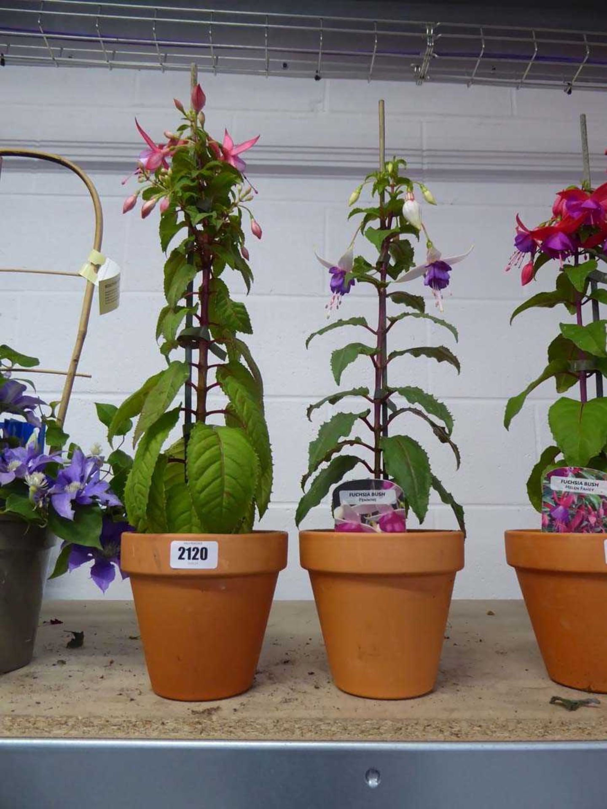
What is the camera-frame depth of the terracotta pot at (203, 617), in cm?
72.4
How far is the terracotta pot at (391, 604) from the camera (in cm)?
74.0
